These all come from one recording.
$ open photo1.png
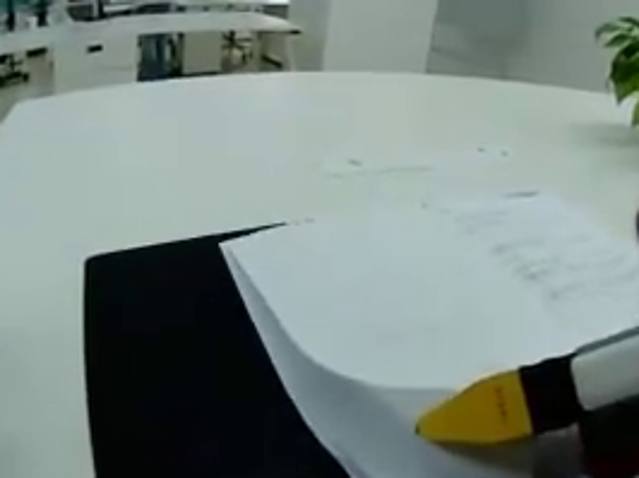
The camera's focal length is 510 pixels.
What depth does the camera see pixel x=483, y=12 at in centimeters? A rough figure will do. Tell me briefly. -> 315 cm or so.
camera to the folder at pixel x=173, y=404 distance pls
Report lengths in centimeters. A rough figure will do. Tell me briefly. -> The camera is 25 cm from the folder at pixel x=173, y=404.
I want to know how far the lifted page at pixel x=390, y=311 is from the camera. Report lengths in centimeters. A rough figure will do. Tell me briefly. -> Looks like 33 cm.
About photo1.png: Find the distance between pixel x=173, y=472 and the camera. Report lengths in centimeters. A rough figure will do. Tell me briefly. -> Roughly 22 cm from the viewpoint.
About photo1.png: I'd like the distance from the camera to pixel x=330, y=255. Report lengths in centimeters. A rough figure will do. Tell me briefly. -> Roughly 39 cm from the viewpoint.
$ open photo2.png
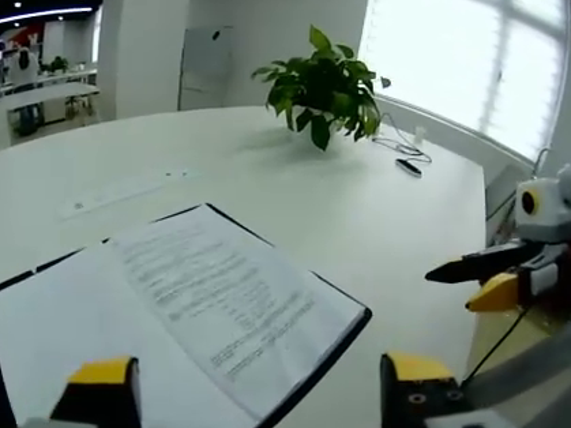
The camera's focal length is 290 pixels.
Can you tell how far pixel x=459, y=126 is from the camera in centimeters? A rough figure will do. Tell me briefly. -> Pixel x=459, y=126 sits about 191 cm away.
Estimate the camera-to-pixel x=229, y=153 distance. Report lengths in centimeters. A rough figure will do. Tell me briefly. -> It's 72 cm away.
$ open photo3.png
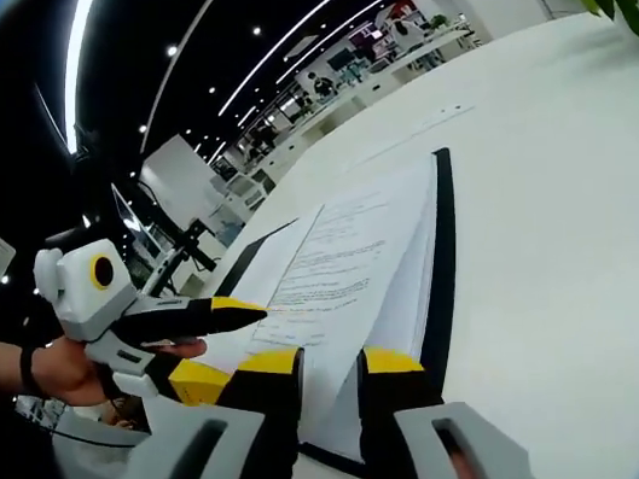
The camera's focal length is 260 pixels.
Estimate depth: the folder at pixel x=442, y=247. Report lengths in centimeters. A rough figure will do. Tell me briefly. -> The camera is 17 cm from the folder at pixel x=442, y=247.
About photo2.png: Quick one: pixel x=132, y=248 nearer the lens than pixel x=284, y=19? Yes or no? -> Yes.
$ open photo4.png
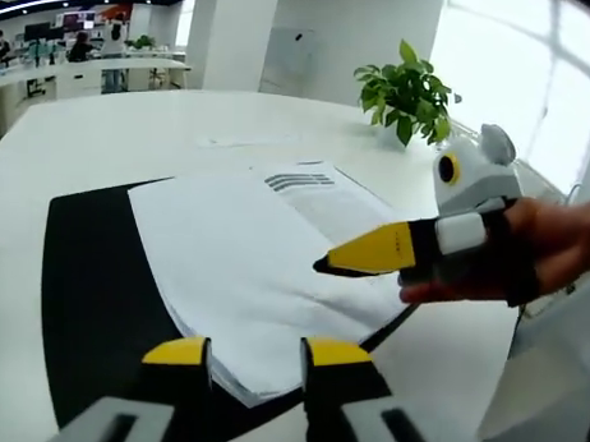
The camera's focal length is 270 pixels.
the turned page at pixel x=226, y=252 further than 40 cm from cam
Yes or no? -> No.
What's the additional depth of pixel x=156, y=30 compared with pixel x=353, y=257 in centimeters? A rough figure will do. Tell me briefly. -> It's 499 cm deeper.
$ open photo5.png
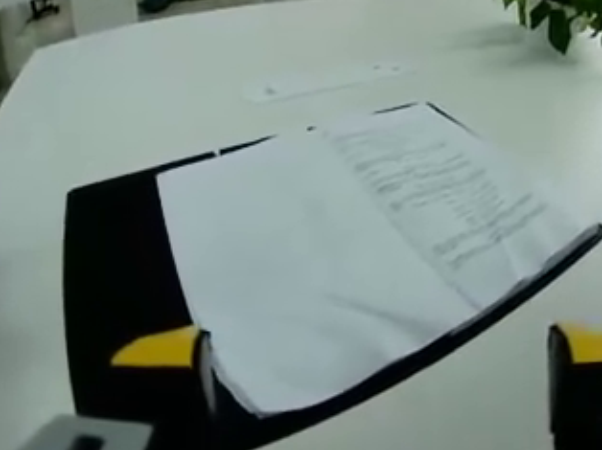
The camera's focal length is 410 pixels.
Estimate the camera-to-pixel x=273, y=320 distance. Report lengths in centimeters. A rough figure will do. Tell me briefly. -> I'd estimate 29 cm.
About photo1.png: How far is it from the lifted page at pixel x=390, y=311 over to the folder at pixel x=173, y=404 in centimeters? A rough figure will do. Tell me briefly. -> Roughly 15 cm.
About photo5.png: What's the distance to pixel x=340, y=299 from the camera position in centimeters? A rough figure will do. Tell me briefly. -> Pixel x=340, y=299 sits about 30 cm away.
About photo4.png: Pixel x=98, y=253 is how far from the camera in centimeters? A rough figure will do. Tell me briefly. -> It's about 21 cm away.
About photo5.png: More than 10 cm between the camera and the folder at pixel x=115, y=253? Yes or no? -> Yes.
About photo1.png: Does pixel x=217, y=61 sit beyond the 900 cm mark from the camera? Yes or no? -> No.
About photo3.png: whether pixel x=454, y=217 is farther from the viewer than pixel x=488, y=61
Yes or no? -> No.
